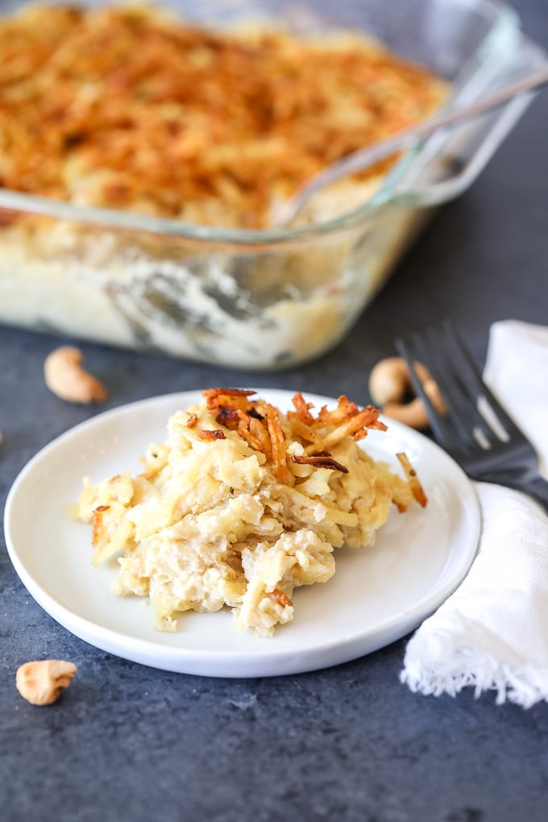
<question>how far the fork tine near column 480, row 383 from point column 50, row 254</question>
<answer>16.8 cm.</answer>
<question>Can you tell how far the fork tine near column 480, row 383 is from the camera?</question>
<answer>53.9 cm.</answer>
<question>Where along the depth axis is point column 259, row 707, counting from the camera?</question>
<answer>41.7 cm.</answer>
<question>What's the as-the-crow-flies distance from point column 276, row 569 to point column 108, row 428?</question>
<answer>10.8 cm.</answer>
